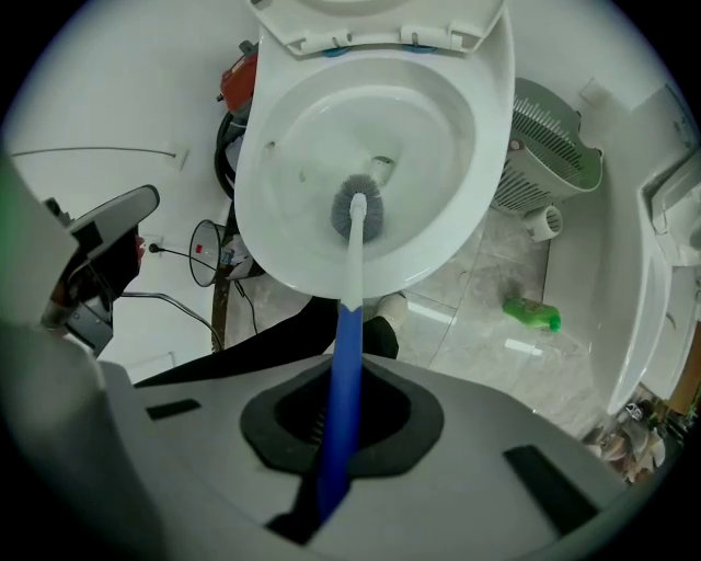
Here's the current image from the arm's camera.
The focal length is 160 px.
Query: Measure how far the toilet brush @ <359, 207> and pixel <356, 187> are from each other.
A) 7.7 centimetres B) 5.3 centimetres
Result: B) 5.3 centimetres
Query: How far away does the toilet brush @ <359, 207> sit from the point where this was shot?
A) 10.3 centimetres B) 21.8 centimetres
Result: B) 21.8 centimetres
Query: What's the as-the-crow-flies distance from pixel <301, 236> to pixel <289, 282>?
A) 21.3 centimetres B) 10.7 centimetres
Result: B) 10.7 centimetres
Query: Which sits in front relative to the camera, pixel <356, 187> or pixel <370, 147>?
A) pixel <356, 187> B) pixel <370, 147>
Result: A) pixel <356, 187>
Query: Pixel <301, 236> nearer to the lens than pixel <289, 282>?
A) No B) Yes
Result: A) No
